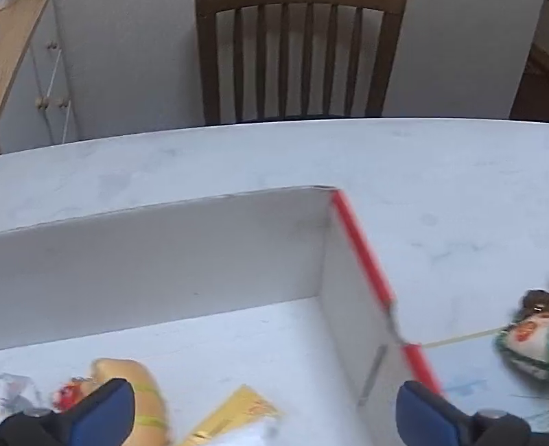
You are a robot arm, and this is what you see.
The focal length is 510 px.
Looking at this photo, what's the depth of point (226,176)? Round it.
About 50cm.

What's the spatial distance between point (227,22) and point (305,323)? Round it.
About 83cm.

Now find how far point (438,230) is from point (543,16). Round it.
About 290cm.

Tell me the distance from the viewpoint to point (438,230). Round it.
About 46cm.

how far apart point (226,176) and point (106,80)
Round it.
About 78cm.

Could you estimate how far point (305,323) is from the camera? Round it.
About 37cm.

Is point (106,80) farther from the camera than point (103,191)? Reply YES or NO.
YES.

